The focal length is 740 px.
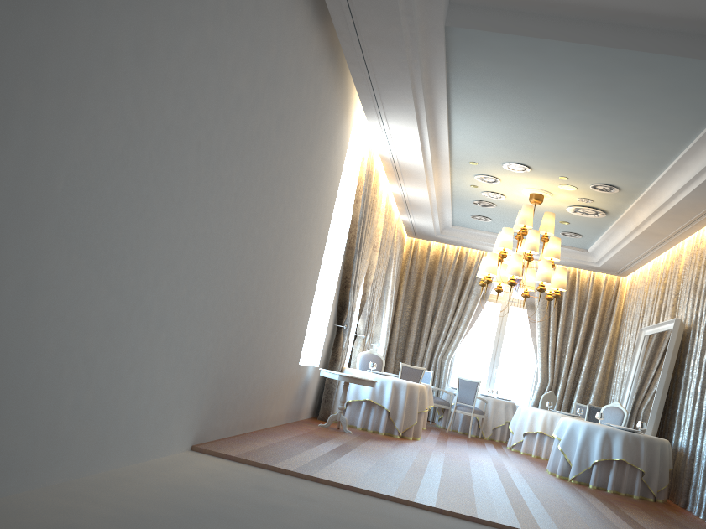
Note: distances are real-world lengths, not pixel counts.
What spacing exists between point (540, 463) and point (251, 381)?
21.2ft

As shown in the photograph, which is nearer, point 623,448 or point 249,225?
point 249,225

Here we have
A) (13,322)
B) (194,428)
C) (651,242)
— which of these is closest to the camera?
(13,322)

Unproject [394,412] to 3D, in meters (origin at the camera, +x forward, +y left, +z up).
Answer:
(11.10, -0.62, -2.20)

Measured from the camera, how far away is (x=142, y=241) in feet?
14.8

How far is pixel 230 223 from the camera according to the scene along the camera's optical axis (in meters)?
6.01

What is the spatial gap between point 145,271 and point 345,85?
512cm

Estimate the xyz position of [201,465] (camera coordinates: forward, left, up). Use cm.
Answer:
(556, 114, -151)

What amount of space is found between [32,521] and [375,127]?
7.48m

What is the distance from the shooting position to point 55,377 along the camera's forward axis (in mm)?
3850

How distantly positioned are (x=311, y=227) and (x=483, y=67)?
2.66 m

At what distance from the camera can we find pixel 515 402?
17.0 meters

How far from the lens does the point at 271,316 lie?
7.81 meters

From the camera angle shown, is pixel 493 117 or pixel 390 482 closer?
pixel 390 482

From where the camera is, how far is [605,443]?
397 inches

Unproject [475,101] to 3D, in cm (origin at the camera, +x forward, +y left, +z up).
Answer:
(900, -148, 197)

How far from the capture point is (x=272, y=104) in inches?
255

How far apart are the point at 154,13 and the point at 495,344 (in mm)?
14240

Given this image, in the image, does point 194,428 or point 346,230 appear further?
point 346,230

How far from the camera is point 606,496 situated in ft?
30.6

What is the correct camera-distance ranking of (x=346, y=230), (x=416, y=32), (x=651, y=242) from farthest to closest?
(x=651, y=242), (x=346, y=230), (x=416, y=32)

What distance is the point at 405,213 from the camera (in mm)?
14983

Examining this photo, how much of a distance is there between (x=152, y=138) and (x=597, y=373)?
14.1 meters
